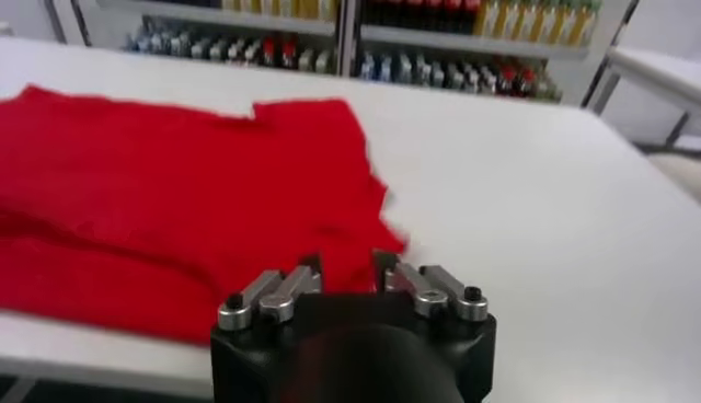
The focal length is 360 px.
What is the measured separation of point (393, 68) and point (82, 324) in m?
1.481

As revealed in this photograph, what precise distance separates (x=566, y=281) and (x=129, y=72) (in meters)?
0.714

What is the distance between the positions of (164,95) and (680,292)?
0.686 m

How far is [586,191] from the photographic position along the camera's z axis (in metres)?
0.463

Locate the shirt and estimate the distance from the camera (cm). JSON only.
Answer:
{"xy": [165, 234], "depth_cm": 31.8}

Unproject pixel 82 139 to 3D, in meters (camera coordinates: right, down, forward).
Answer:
(-0.327, -0.079, 0.432)

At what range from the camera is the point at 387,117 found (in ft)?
1.889

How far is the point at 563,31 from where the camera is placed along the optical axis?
1.363 meters

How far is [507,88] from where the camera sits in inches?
58.39

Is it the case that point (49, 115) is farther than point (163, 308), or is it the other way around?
point (49, 115)

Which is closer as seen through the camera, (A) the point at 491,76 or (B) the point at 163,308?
(B) the point at 163,308

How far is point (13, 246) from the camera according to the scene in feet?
0.969

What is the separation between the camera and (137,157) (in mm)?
417

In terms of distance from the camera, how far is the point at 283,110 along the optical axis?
527 millimetres

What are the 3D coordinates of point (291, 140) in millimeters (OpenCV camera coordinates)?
(-81, -84, 470)

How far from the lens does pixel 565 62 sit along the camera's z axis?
1.670m

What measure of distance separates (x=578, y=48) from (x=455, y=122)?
115.9cm

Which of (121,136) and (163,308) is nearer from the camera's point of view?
(163,308)
